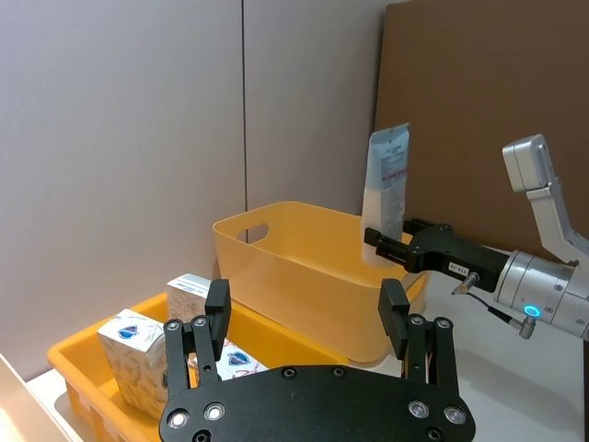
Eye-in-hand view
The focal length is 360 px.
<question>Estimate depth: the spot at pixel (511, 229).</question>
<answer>77 cm.</answer>
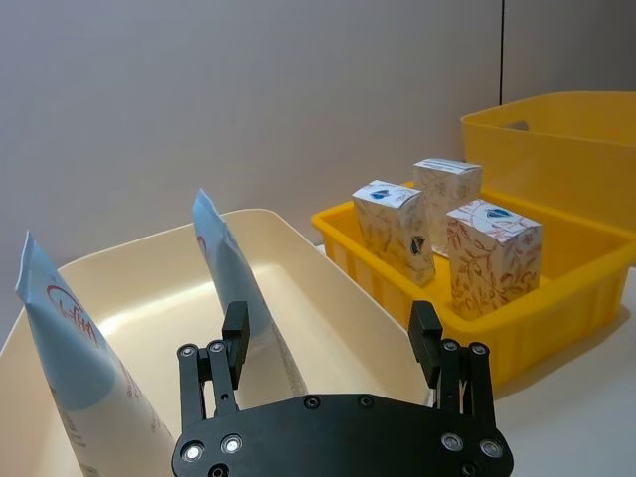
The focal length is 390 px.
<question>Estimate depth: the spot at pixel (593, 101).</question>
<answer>54 cm.</answer>
